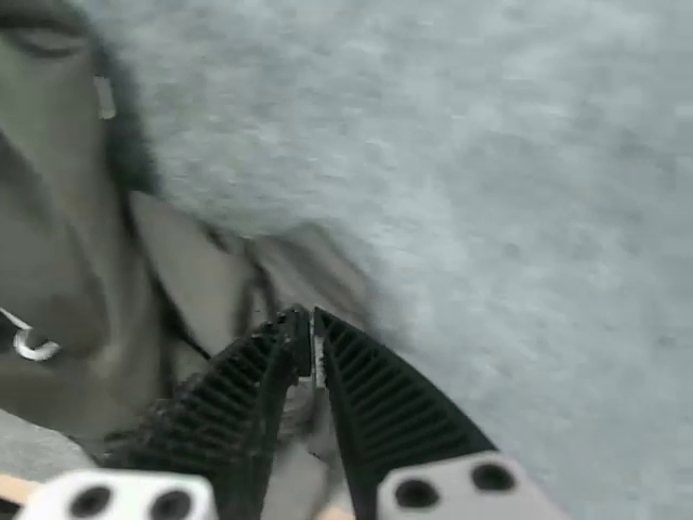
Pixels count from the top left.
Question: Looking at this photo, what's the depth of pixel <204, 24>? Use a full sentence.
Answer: Pixel <204, 24> sits 181 mm from the camera.

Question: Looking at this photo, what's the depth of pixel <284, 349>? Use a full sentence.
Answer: Pixel <284, 349> sits 117 mm from the camera.

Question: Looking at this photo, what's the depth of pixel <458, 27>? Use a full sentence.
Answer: Pixel <458, 27> sits 180 mm from the camera.

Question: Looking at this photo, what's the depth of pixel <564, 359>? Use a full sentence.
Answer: Pixel <564, 359> sits 232 mm from the camera.

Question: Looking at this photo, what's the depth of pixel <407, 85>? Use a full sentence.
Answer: Pixel <407, 85> sits 187 mm from the camera.

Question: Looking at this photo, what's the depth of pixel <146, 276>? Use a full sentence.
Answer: Pixel <146, 276> sits 205 mm from the camera.

